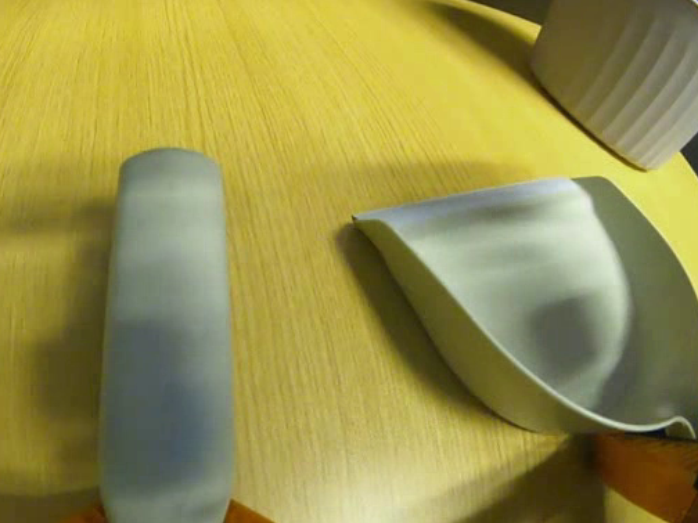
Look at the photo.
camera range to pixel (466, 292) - 22.6 cm
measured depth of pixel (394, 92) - 30.2 cm
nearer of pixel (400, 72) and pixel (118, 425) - pixel (118, 425)
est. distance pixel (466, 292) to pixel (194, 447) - 16.8 cm
